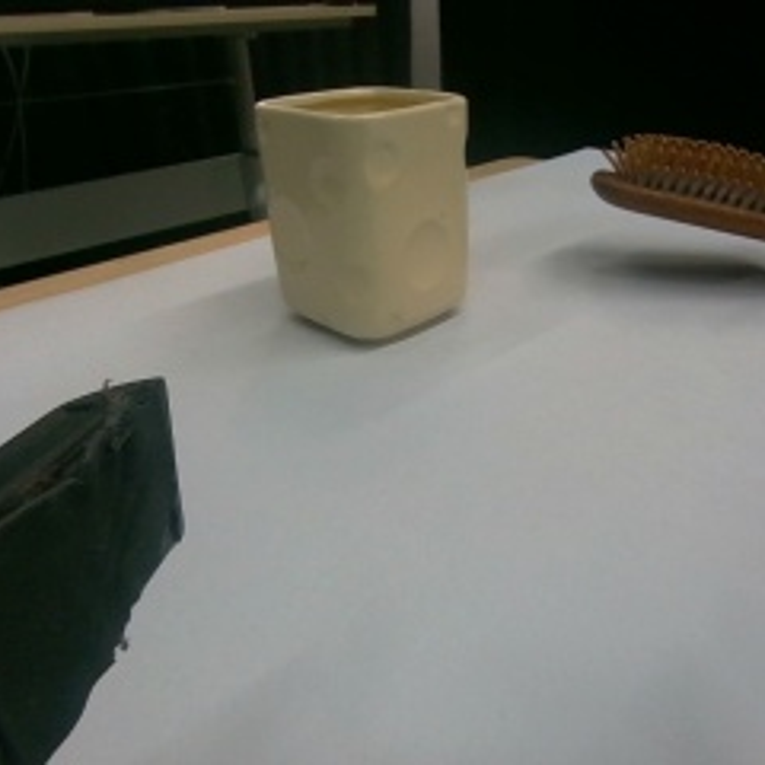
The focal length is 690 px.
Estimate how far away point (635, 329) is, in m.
0.363
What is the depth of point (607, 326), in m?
0.366
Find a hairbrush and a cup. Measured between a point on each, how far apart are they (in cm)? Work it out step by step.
Hairbrush: pixel (718, 183), depth ≈ 38.9 cm
Cup: pixel (368, 208), depth ≈ 30.8 cm
Offset in the image plane ≈ 19.1 cm
Depth offset = 38.9 - 30.8 = 8.1 cm
Total distance = √(offset in the image plane² + depth offset²) = √(19.1² + 8.1²) = 20.7 cm
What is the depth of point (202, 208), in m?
1.810
